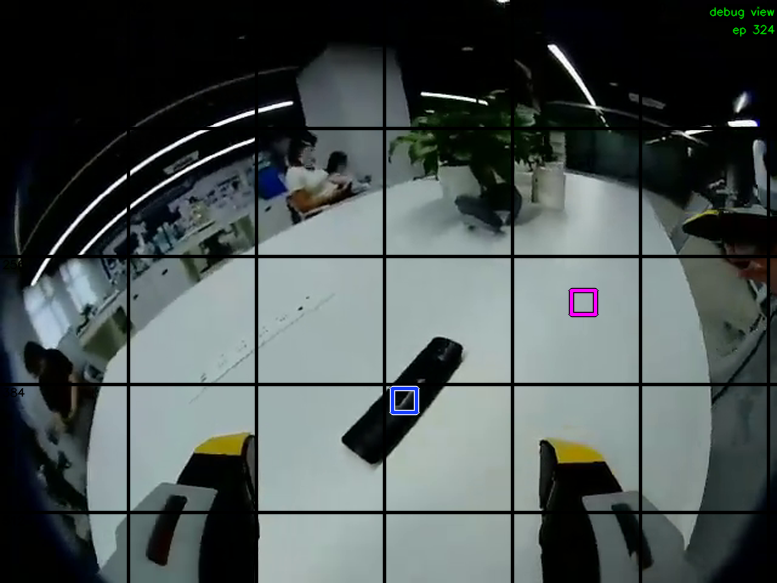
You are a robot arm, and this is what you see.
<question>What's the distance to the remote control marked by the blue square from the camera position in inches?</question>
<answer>8.9</answer>
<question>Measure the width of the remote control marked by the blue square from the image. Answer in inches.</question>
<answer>1.5</answer>
